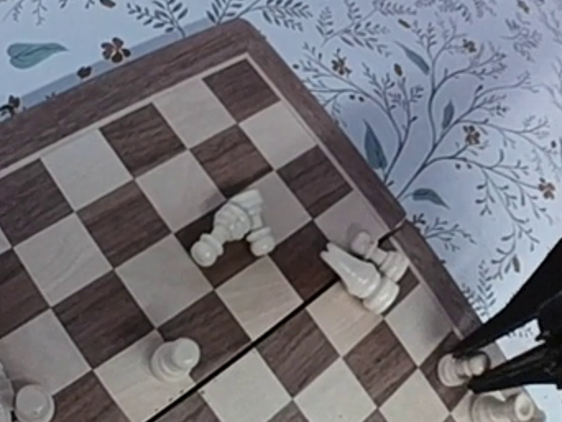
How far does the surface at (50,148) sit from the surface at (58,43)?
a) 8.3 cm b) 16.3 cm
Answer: a) 8.3 cm
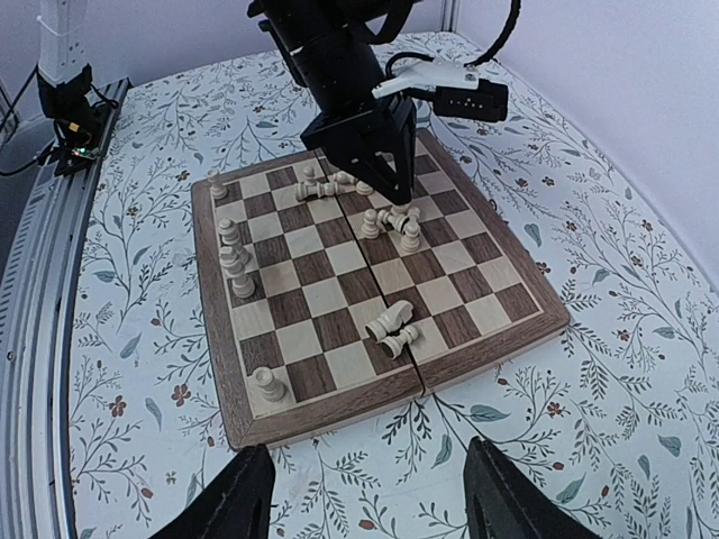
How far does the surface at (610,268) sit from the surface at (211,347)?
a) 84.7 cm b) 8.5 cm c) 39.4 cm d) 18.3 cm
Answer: c) 39.4 cm
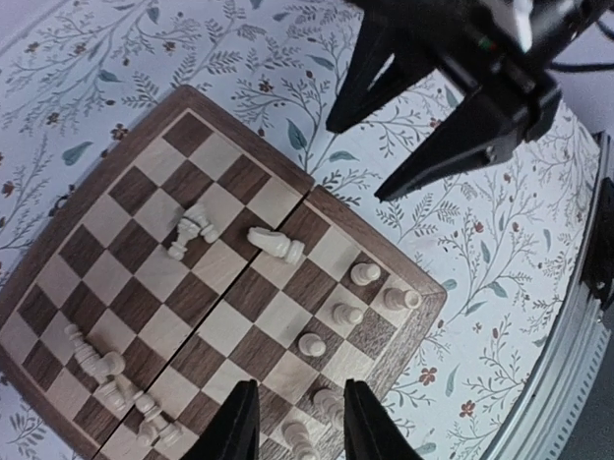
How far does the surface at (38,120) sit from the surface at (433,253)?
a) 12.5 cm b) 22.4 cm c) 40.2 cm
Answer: c) 40.2 cm
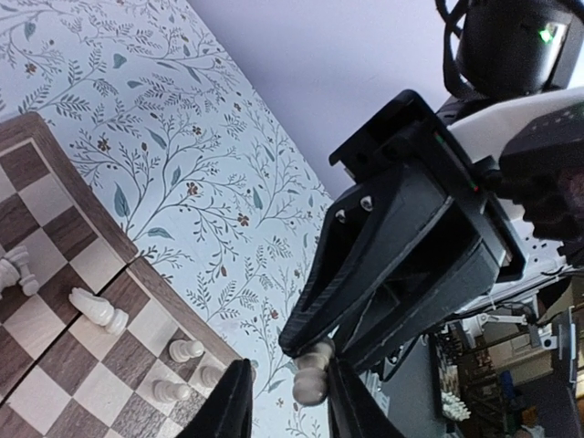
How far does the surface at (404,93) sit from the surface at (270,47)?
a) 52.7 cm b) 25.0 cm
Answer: a) 52.7 cm
